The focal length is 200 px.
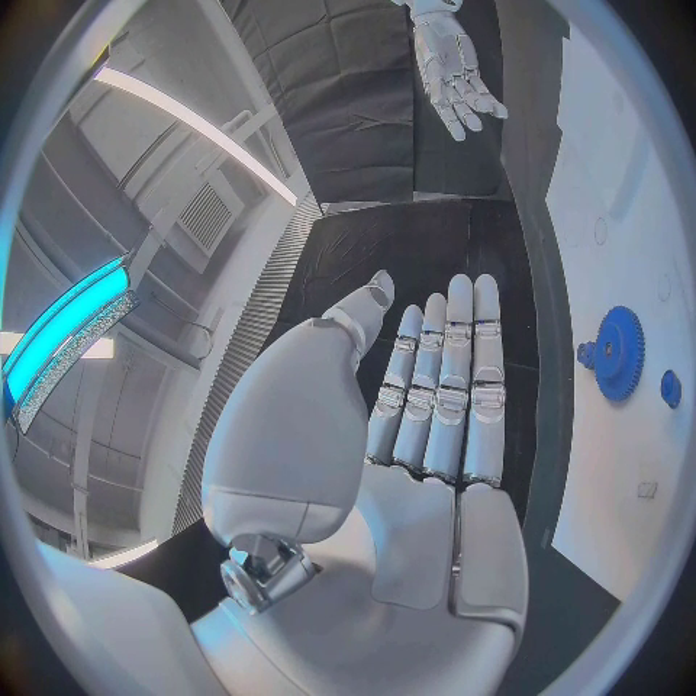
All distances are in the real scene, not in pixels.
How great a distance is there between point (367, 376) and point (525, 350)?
0.657 meters

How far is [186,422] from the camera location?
1.050 metres

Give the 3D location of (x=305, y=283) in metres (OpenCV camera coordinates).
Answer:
(-0.279, -0.328, 1.166)

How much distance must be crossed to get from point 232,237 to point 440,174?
76.23 inches

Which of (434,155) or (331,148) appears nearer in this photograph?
(434,155)

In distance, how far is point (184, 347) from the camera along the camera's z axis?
135.0cm

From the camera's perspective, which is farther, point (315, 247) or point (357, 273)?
point (315, 247)

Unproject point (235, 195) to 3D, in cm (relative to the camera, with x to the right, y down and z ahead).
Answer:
(-114.5, -123.8, 153.5)

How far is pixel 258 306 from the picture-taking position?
1.251 metres

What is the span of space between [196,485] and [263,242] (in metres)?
1.567

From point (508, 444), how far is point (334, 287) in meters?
0.983

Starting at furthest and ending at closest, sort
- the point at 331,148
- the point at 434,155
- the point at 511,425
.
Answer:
1. the point at 331,148
2. the point at 434,155
3. the point at 511,425

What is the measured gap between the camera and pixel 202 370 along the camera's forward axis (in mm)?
1174

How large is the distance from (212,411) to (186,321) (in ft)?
3.046

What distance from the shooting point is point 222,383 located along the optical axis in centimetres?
109.1

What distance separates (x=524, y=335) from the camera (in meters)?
0.605

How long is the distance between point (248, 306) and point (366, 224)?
92.5cm

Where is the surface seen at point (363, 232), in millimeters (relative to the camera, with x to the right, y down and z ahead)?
(76, -567, 1107)

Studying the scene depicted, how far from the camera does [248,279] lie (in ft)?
4.559

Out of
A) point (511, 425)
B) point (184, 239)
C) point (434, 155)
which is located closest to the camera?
point (511, 425)

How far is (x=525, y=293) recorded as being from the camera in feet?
2.086

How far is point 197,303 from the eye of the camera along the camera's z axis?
1493 millimetres

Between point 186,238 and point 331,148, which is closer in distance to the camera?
point 331,148
